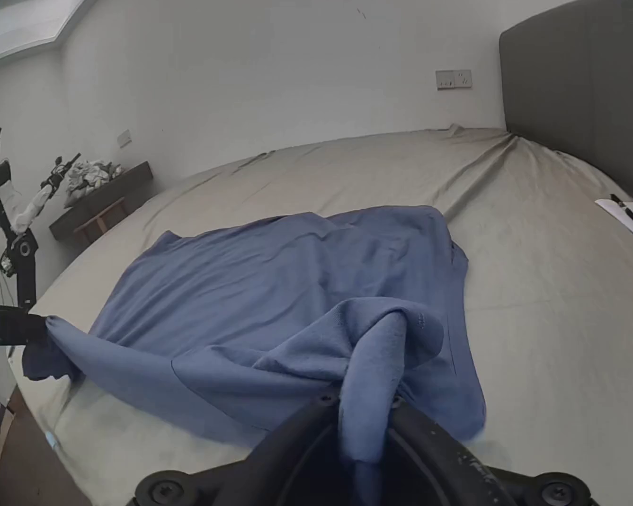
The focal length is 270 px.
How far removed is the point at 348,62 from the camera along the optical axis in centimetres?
109.0

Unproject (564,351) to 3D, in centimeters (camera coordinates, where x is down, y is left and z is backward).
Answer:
(8.6, -21.1, -15.2)

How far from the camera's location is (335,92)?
1.19 meters

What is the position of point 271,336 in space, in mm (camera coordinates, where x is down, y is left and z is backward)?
(86, 50, -272)

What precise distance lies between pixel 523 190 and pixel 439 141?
555 millimetres

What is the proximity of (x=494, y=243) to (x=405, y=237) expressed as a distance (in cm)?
12.5

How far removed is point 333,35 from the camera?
1.03 metres

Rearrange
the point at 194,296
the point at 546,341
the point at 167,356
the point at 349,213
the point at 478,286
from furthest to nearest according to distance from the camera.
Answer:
the point at 349,213 → the point at 194,296 → the point at 167,356 → the point at 478,286 → the point at 546,341

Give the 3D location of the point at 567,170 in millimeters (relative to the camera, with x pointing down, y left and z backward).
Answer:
(-227, -620, -454)

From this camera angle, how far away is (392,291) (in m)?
0.28

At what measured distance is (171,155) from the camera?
1618mm

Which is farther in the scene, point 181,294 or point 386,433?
point 181,294

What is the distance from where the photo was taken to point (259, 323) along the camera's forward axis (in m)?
0.30

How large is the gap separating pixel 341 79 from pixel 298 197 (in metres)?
0.88

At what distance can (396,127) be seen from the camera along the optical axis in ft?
3.97

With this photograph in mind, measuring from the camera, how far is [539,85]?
22.93 inches

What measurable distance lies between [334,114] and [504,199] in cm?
107.5

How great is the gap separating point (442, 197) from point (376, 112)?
94.8 centimetres

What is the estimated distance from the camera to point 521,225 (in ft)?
1.05

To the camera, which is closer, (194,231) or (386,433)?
(386,433)

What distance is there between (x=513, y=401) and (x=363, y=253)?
9.72 inches

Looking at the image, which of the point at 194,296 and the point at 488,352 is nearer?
the point at 488,352

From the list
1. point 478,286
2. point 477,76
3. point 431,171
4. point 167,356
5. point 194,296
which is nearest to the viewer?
point 478,286
